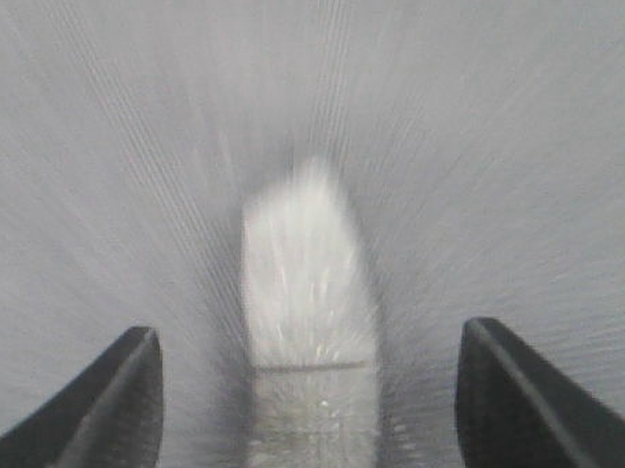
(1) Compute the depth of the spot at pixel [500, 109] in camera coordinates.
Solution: 0.192 m
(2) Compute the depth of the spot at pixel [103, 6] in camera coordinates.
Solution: 0.202 m
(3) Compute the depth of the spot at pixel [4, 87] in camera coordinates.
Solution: 0.199 m
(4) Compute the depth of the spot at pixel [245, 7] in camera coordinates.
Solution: 0.201 m
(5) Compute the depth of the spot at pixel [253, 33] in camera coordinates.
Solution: 0.199 m
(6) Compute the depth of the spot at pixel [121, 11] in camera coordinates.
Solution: 0.202 m
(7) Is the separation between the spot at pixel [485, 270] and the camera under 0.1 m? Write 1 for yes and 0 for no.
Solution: 0
